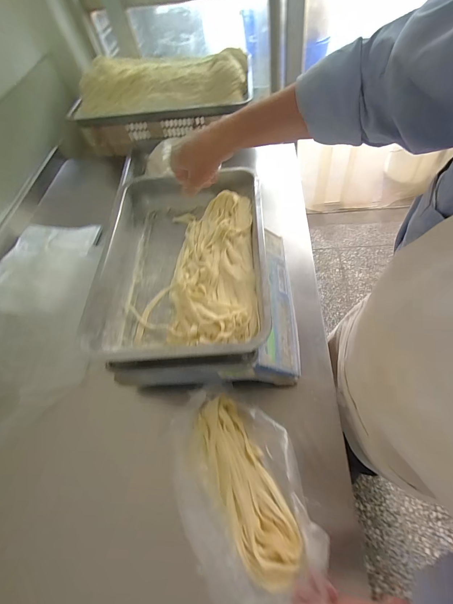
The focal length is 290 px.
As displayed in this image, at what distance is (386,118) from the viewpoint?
0.26m

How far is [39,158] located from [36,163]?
19mm

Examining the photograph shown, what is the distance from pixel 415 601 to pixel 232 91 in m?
1.03

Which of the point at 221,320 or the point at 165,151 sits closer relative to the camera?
the point at 221,320

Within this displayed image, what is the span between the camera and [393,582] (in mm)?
960

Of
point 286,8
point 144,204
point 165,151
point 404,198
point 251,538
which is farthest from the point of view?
point 404,198

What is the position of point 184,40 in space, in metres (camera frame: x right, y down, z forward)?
(-0.273, -1.718, 1.669)

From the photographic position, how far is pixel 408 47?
19.7cm

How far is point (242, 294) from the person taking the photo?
46.9 centimetres

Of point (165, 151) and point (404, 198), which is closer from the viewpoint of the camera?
point (165, 151)

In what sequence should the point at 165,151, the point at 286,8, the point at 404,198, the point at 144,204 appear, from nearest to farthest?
the point at 144,204
the point at 165,151
the point at 286,8
the point at 404,198

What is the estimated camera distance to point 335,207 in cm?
173.0

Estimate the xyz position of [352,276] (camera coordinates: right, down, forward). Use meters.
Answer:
(0.682, -0.151, 1.469)

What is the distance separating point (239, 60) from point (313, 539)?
1.11 meters

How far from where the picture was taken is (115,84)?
81.6cm

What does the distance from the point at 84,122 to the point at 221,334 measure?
0.81m

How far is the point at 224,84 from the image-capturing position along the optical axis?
29.93 inches

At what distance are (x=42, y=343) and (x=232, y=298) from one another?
1.464 ft

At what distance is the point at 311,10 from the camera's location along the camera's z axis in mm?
974

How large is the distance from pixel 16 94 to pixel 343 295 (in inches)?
57.86

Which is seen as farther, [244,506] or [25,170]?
[25,170]

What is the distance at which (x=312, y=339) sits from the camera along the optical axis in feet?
1.89

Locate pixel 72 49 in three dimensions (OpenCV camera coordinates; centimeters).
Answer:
(-58.2, -96.4, 101.1)
